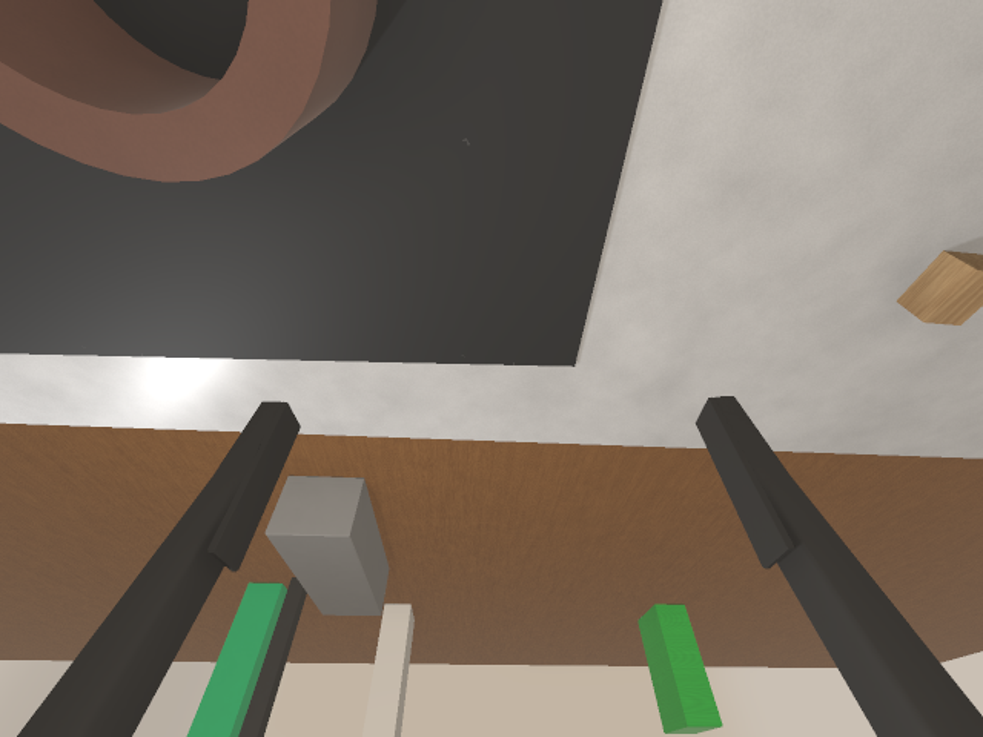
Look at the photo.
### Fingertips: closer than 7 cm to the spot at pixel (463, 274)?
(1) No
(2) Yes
(1) No

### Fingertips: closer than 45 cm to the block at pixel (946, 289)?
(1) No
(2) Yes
(2) Yes

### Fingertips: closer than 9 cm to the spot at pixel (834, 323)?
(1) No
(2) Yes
(1) No

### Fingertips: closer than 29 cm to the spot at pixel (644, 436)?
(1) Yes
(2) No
(1) Yes

